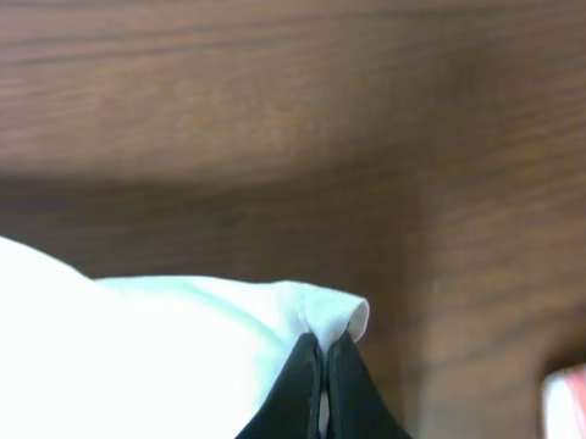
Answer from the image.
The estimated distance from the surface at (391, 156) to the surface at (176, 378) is 0.149 m.
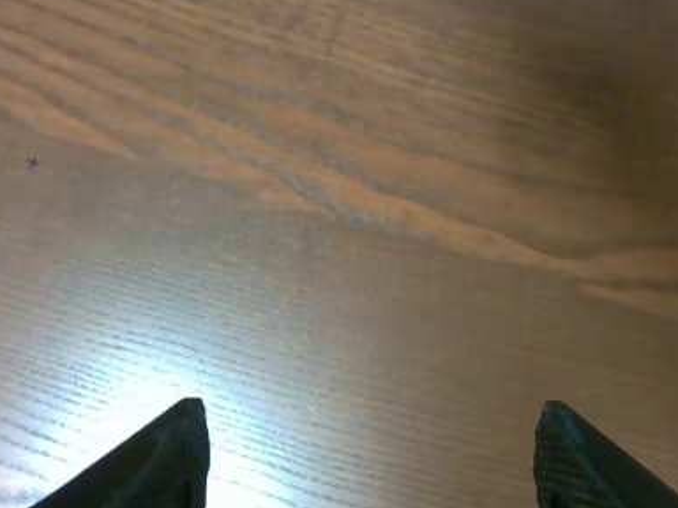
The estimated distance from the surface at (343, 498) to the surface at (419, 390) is 0.071 m.
